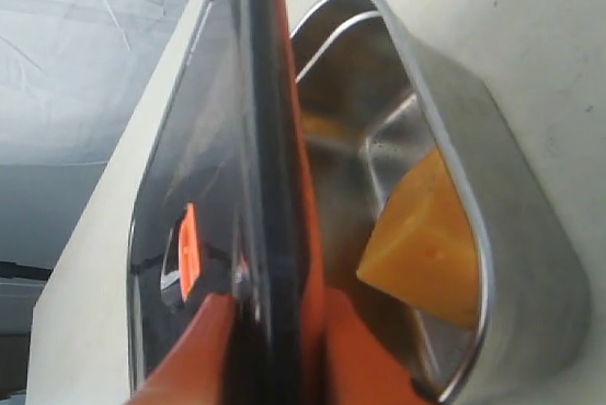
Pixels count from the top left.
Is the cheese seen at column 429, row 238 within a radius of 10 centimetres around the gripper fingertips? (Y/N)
Y
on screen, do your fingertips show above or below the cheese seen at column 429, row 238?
below
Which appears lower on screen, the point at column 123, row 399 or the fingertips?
the point at column 123, row 399
